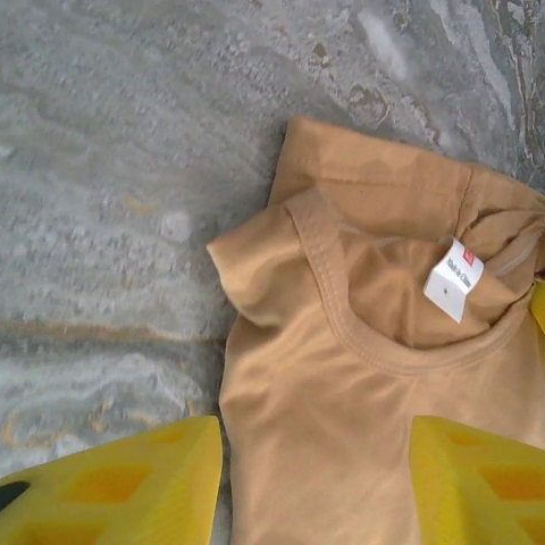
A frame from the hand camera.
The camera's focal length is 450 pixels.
> Looking at the picture, is the white care label to the right or to the left of the fingertips?
Right
> Which lateral direction increases the gripper's distance from the inside-out t-shirt at (342, 352)?
Left
